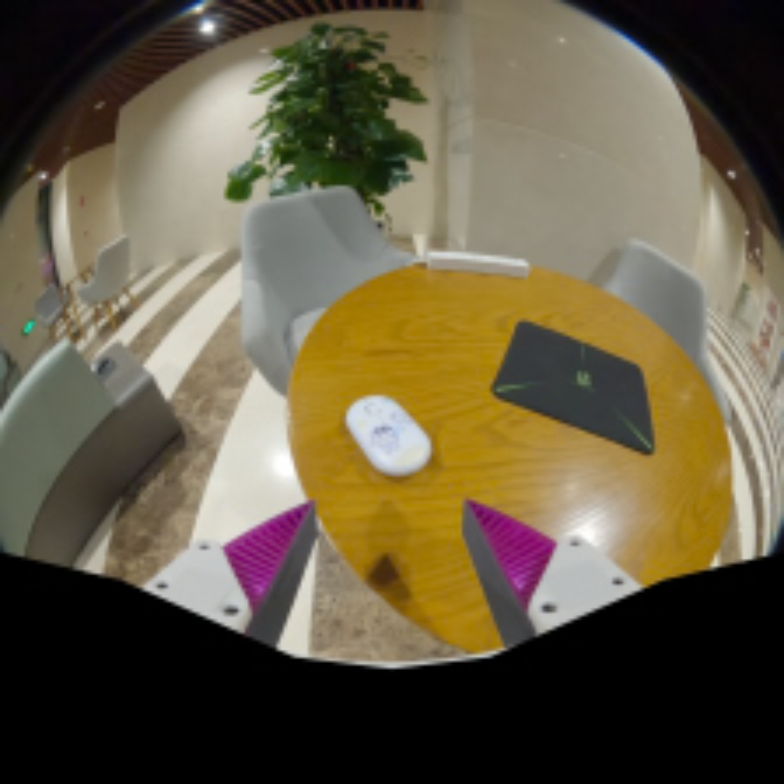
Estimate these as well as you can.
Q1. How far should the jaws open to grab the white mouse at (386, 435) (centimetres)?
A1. 5.8

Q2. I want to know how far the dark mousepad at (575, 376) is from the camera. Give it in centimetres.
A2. 37.6

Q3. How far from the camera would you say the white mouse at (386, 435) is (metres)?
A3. 0.283

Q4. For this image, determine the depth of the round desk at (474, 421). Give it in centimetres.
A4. 32.6

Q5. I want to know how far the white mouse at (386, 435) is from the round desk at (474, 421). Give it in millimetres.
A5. 104

